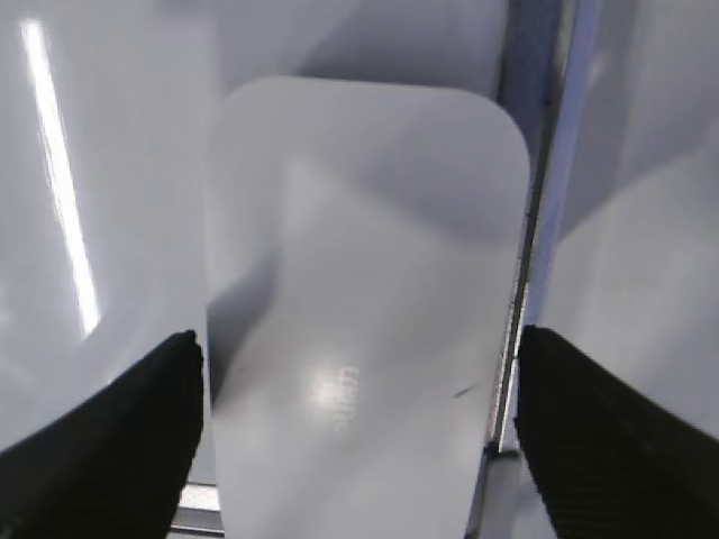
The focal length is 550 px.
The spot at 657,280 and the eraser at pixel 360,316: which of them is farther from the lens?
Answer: The spot at 657,280 lies farther out.
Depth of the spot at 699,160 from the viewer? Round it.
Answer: The depth is 5 in.
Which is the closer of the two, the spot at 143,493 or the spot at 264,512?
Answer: Going with the spot at 143,493.
